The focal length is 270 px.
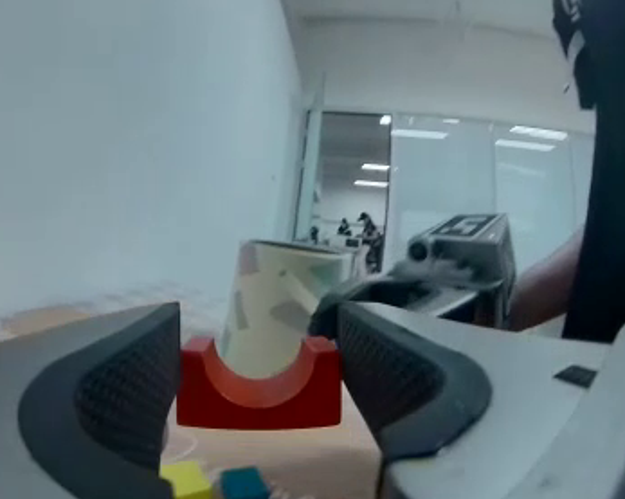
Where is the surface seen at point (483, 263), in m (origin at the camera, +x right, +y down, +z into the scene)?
(0.137, 0.017, 0.214)

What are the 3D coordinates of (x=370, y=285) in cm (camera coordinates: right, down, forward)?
(4.8, 3.1, 23.8)

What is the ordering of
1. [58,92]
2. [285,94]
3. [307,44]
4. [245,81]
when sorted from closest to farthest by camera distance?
1. [58,92]
2. [245,81]
3. [285,94]
4. [307,44]

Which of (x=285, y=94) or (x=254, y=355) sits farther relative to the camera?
(x=285, y=94)

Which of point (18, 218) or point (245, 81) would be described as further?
point (245, 81)

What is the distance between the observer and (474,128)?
2.73 m

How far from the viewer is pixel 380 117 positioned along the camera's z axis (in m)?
2.84

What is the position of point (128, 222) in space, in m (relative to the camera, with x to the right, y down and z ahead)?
(-0.418, -0.042, 0.540)

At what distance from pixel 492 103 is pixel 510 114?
0.26m

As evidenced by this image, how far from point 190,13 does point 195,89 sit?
0.24 meters

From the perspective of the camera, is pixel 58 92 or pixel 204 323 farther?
pixel 204 323

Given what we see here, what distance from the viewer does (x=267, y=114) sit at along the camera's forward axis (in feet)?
4.82

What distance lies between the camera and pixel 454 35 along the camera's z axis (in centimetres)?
243.3

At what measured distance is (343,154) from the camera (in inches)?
118.44

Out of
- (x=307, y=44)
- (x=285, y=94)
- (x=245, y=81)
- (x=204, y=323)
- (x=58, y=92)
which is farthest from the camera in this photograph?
(x=307, y=44)

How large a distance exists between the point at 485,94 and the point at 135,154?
3.52m

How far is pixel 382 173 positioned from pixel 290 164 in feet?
3.79

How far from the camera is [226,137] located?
0.97m

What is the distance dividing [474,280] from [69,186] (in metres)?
0.58

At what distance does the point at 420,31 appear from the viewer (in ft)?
8.09

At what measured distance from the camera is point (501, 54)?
2.44 metres

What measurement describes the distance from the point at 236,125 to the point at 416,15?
9.502ft

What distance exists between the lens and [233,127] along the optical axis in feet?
3.37
